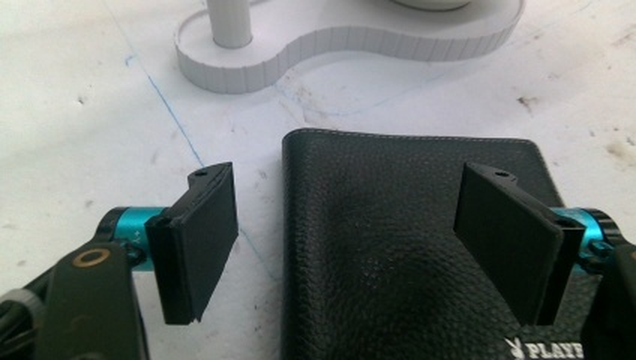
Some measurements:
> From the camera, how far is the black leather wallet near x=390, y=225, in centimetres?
About 11.8 cm.
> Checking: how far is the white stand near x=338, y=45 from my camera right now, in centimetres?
About 19.3 cm.
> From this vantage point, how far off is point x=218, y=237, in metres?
About 0.084 m.
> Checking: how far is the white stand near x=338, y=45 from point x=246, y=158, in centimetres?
About 9.5 cm.
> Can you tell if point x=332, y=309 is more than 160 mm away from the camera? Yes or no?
No.
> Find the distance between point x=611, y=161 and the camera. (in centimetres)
About 16.7 cm.
